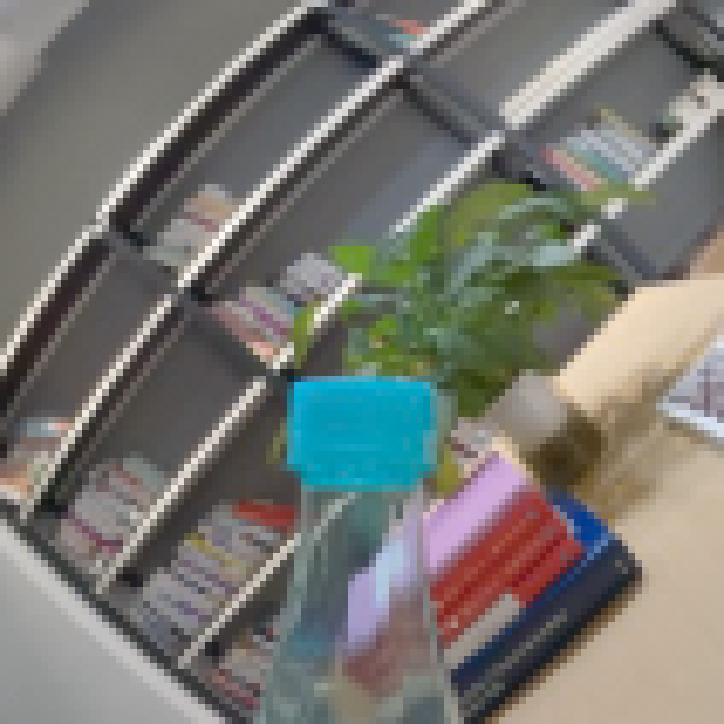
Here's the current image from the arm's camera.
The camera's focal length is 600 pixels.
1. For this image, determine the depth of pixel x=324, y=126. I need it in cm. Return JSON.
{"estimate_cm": 182}
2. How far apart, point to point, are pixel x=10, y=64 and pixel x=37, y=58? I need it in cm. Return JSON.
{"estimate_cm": 16}
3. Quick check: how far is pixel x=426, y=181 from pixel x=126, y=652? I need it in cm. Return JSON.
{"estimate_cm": 204}
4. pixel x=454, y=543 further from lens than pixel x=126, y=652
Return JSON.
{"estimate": false}
